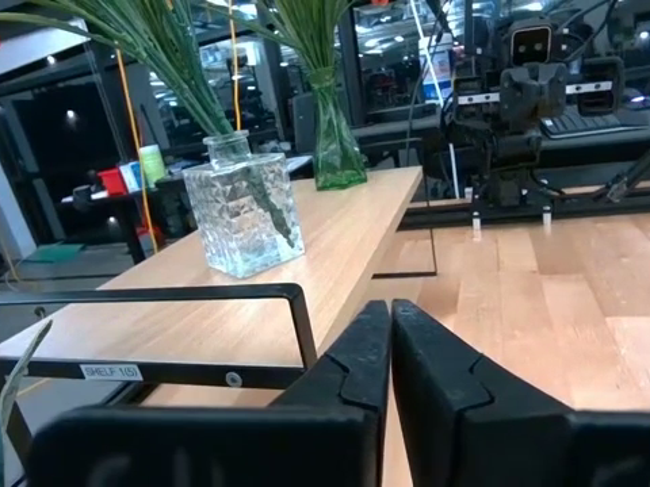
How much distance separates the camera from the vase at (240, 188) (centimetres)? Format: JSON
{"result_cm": 26.4}

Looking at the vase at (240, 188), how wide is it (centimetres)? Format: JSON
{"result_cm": 6.4}

